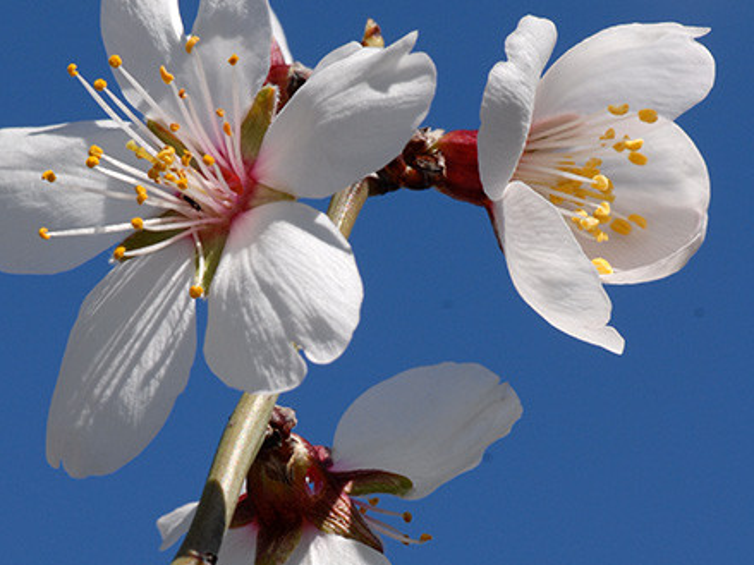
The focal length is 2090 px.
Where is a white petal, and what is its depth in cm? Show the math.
Location: (124, 363)
Edges: (74, 476), (174, 244)
Size in pixels = sqrt((174 - 74)^2 + (476 - 244)^2) = 253 px
True size: about 1.9 cm
Distance from the camera = focal length * true size / size in pixels = 2090 * 1.9 / 253 = 15.7 cm
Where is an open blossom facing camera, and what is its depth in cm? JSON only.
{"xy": [191, 200], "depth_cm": 15.8}
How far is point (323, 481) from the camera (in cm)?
16.8
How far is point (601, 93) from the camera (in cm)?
17.1
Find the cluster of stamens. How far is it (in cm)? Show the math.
Location: (169, 162)
Edges: (193, 35), (193, 296)
Size in pixels = 296 - 35 = 261 px
True size: about 2.0 cm
Distance from the camera = focal length * true size / size in pixels = 2090 * 2.0 / 261 = 16.0 cm
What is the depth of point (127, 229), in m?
0.157
